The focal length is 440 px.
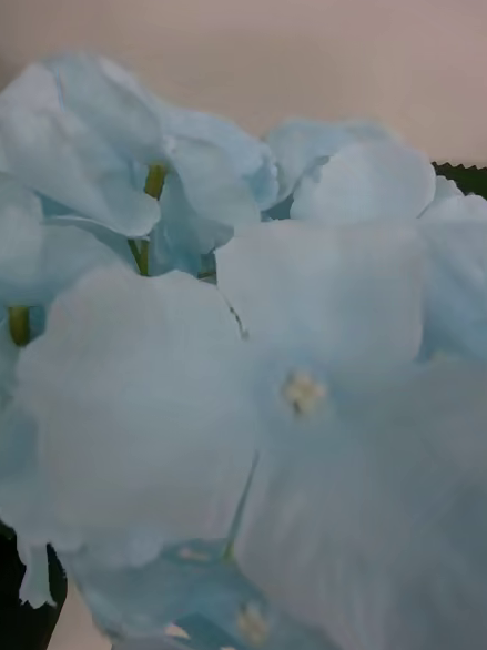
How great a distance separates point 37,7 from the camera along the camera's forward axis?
13.1 centimetres

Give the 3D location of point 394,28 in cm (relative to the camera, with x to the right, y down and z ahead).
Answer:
(4.6, -9.0, 13.1)

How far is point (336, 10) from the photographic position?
13.0 centimetres

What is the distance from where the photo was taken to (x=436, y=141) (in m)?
0.137

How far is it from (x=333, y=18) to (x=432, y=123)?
0.044 metres

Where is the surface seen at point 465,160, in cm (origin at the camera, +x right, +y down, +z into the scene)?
(7.1, -5.3, 13.9)

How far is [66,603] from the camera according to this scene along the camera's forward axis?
0.567 ft

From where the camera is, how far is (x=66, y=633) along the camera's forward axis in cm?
17.4

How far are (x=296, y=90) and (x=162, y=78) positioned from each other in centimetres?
4.2

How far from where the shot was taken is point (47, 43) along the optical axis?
0.133 m

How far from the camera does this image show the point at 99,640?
0.175 m

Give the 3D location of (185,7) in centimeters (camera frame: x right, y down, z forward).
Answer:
(-1.7, -9.6, 13.0)

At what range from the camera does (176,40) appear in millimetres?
132

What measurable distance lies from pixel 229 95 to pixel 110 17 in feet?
0.138

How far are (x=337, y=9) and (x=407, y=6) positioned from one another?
2.1 cm

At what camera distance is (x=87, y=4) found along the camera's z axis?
5.13 inches
